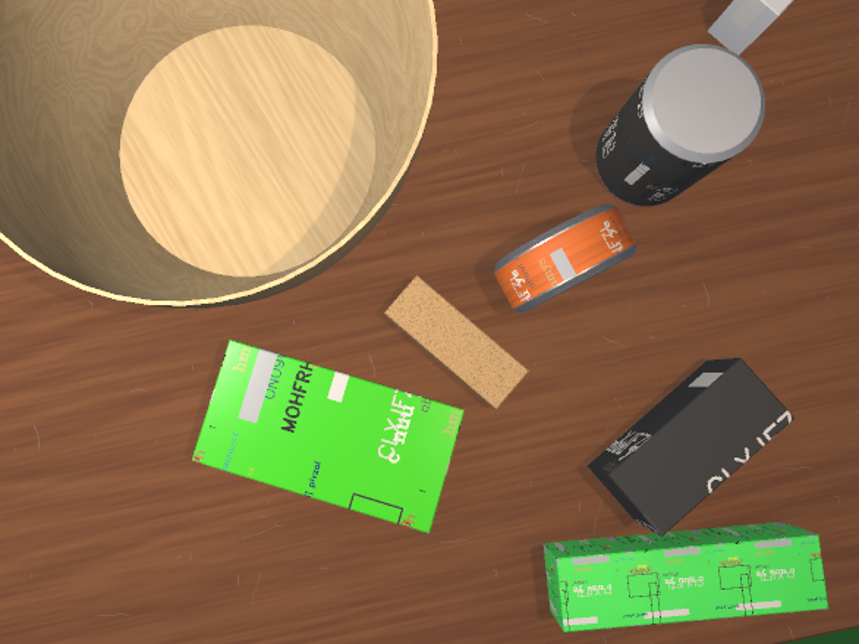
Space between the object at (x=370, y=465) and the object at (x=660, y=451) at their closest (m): 0.090
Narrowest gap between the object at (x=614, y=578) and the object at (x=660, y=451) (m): 0.008
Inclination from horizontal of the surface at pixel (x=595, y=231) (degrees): 20
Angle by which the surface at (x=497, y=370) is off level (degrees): 0
